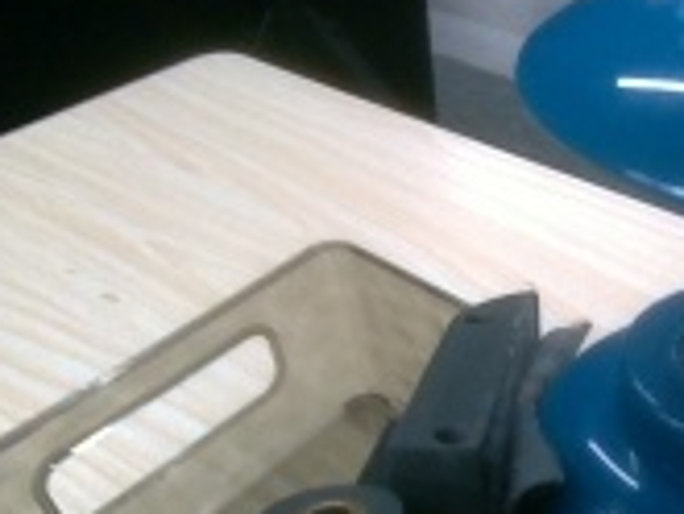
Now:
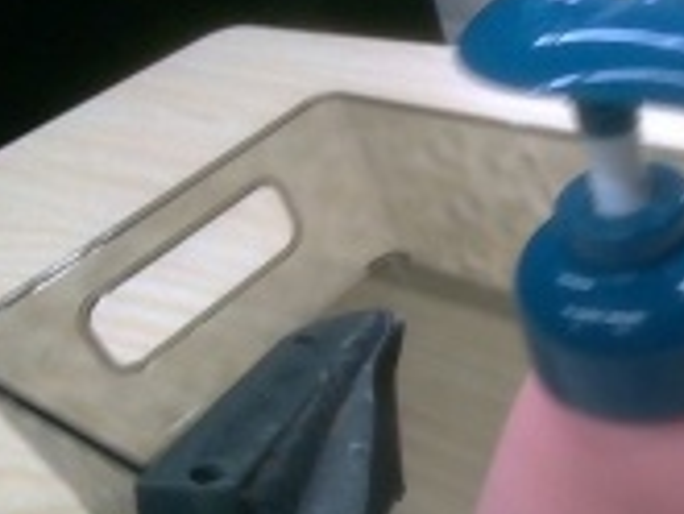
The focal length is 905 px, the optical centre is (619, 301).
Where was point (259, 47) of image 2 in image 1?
[249, 85]
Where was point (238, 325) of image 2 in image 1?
[201, 473]
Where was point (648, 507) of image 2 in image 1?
out of view
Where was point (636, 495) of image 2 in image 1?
out of view
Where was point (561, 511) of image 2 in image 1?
out of view
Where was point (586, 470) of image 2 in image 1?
out of view
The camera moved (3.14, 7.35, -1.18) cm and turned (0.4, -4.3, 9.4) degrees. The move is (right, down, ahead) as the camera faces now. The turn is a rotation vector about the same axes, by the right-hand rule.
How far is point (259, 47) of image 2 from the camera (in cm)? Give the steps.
Same point in image 1: (249, 85)
Lens distortion: small
Without the rotation = (249, 85) rotated by (-0.4, 4.3, -9.4) degrees = (298, 154)
Disparity in y = 154 - 47 = 107 px
Pixels from centre = 154 - 301 = -147 px
Depth = (focal length · move down - pixels from centre · move ahead) / disparity = (905 · 7.35 - (-147) · (-1.18)) / 107 = (6651.75 - 173.46) / 107 = 6478.29 / 107 = 60.5 cm
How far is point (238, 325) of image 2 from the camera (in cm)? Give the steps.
Same point in image 1: (201, 473)
Lens distortion: small
Without the rotation = (201, 473) rotated by (-0.4, 4.3, -9.4) degrees = (313, 533)
Disparity in y = 533 - 325 = 208 px
Pixels from centre = 533 - 301 = 232 px
Depth = (focal length · move down - pixels from centre · move ahead) / disparity = (905 · 7.35 - 232 · (-1.18)) / 208 = (6651.75 - (-273.76)) / 208 = 6925.51 / 208 = 33.3 cm
